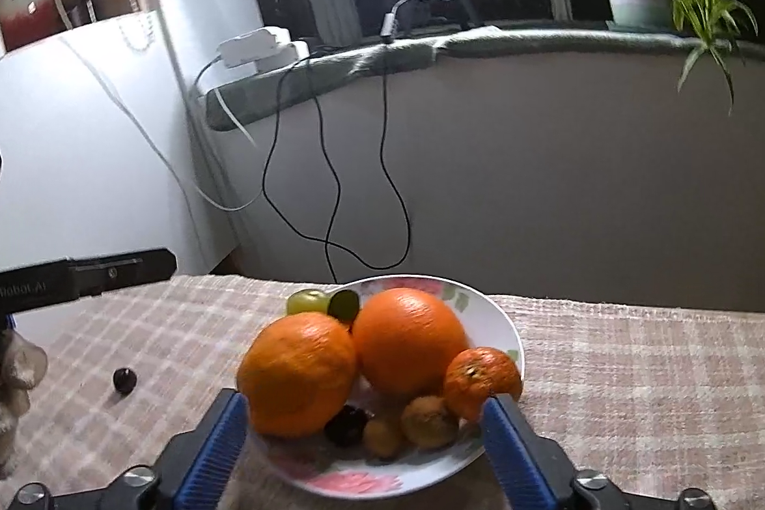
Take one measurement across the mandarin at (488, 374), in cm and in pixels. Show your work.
Physical span ≈ 3.9 cm
Edges: (443, 400), (513, 361)
Apparent span = sqrt((513 - 443)^2 + (400 - 361)^2) = 80 px
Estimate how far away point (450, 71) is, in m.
0.46
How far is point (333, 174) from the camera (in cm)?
60.1
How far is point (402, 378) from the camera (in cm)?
21.0
